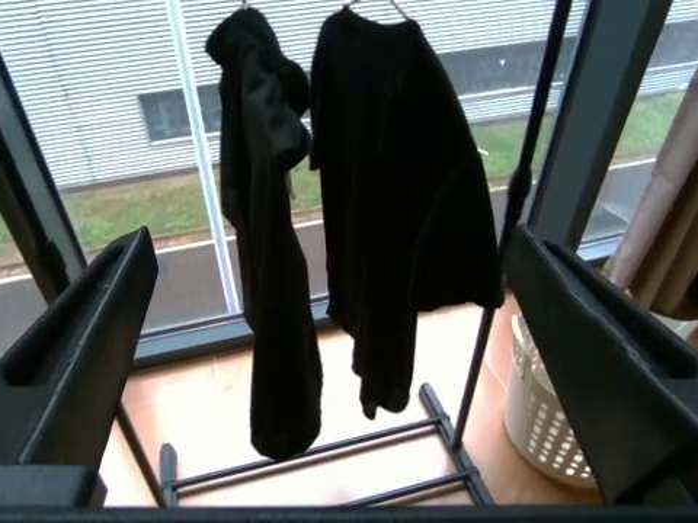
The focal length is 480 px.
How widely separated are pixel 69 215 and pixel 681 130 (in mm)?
1617

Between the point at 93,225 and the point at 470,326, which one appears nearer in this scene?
the point at 93,225

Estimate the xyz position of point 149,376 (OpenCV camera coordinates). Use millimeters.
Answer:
(-645, 372, 1466)

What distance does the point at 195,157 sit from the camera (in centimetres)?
116.4

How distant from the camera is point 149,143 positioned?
3.613 ft

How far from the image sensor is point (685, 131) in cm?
133.3

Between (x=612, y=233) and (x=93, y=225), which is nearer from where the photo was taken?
(x=93, y=225)

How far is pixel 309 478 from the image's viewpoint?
1.230 m

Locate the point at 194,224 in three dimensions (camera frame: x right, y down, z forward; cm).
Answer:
(-43.4, -10.5, 128.8)

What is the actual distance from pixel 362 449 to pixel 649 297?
1092mm

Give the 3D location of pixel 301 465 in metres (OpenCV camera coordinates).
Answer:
(-0.128, 0.544, 1.255)

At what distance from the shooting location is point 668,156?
1.394 meters

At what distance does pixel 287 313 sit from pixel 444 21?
97.5cm

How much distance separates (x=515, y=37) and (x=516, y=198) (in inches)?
29.58

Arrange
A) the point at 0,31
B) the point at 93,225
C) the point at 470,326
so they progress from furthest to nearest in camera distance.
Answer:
the point at 470,326
the point at 93,225
the point at 0,31

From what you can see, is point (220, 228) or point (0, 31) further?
point (220, 228)

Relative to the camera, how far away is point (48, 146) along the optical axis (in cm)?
101.9

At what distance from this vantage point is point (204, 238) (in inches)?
52.45

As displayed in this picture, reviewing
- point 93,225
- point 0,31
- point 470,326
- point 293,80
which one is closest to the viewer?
point 293,80

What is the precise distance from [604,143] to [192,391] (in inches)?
57.22

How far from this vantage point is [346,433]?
52.64 inches

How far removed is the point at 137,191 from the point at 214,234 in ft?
0.828

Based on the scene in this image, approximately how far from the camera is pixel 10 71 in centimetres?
89.8
